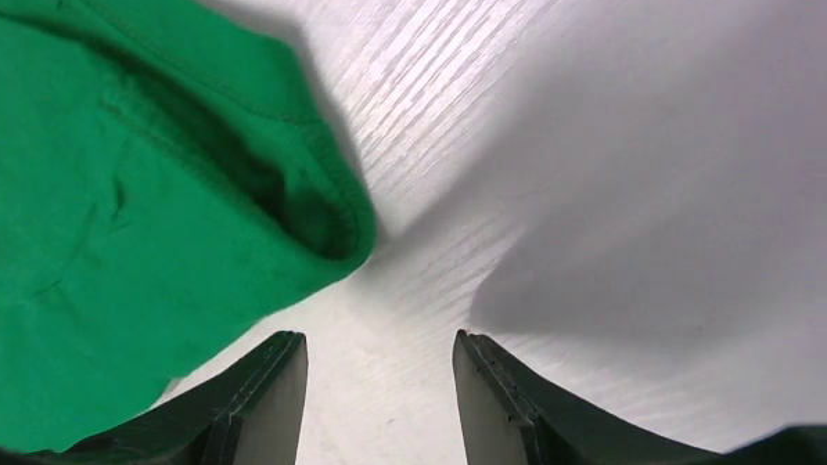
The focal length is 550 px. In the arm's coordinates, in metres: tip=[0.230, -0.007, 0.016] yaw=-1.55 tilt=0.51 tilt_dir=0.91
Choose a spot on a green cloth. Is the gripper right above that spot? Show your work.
Green cloth: at (151, 190)
Spot straight below the gripper: (392, 305)
Gap right in the image: about -0.072 m
Gap up in the image: about 0.029 m
Image right, in the arm's axes = (cos(yaw), sin(yaw)) = (cos(-1.55), sin(-1.55)) = (0.021, -1.000)
Image up, in the arm's axes = (-sin(yaw), cos(yaw)) = (1.000, 0.021)
Move = gap right * image right + gap up * image up = -0.072 * (0.021, -1.000) + 0.029 * (1.000, 0.021) = (0.027, 0.073) m
New position = tip + move = (0.230, -0.007) + (0.027, 0.073) = (0.257, 0.066) m
Distance to move = sqrt(0.027^2 + 0.073^2) = 0.078 m
Lined up (within 0.02 m)? 0.078 >= 0.02, so no
